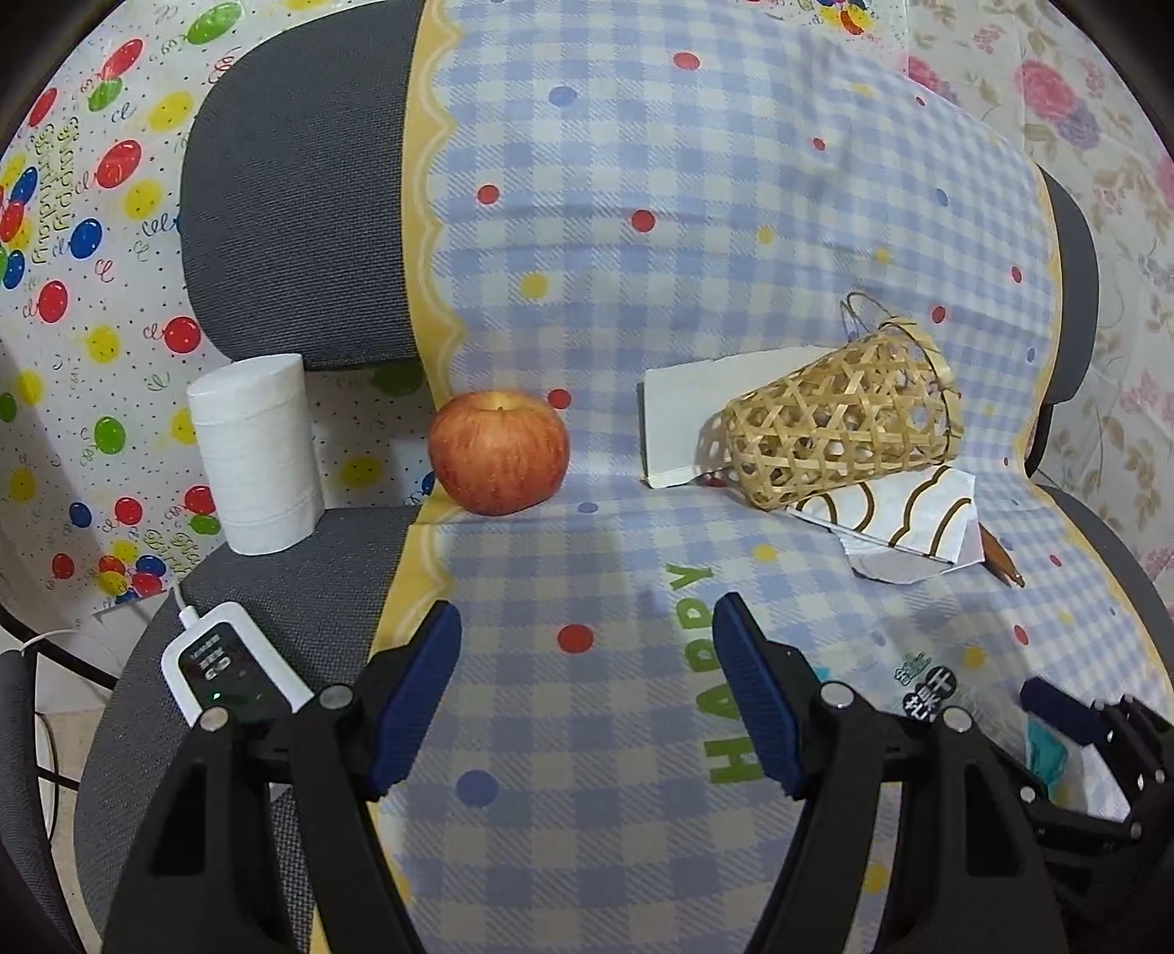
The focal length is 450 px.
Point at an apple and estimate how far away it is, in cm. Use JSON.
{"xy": [499, 452], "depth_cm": 23.2}
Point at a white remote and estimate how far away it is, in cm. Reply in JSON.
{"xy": [219, 668], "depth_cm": 13.9}
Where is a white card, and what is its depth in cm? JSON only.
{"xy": [682, 418], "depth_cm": 28.1}
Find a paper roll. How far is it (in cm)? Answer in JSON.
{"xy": [253, 452], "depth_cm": 19.3}
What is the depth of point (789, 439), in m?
0.219
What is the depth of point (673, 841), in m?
0.117
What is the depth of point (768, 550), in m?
0.221
